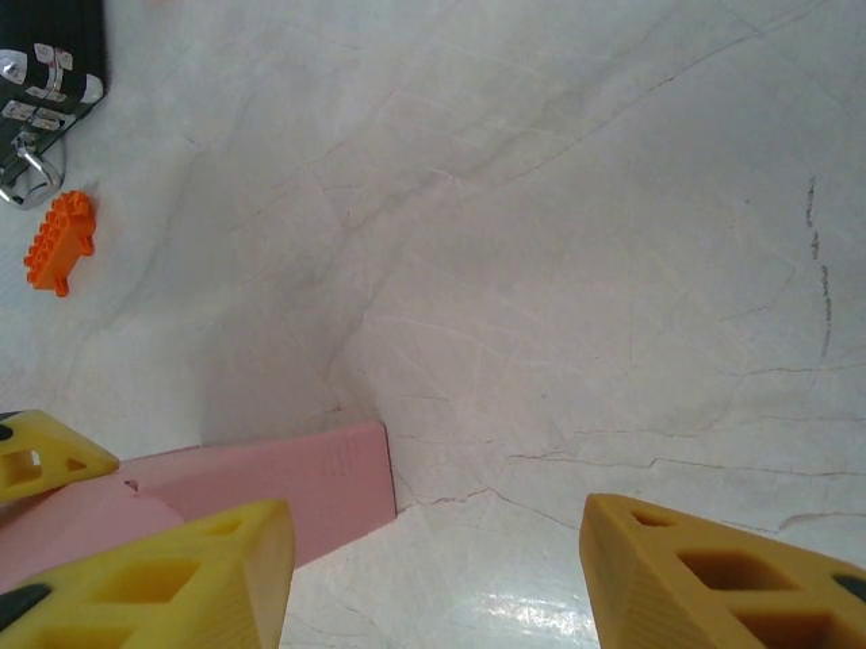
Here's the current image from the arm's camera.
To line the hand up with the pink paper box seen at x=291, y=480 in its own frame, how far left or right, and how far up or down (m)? 0.049 m to the left, 0.059 m down
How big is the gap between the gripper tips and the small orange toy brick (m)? Roughly 0.444 m
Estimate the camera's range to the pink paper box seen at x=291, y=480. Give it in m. Roughly 0.187 m
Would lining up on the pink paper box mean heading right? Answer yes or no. No
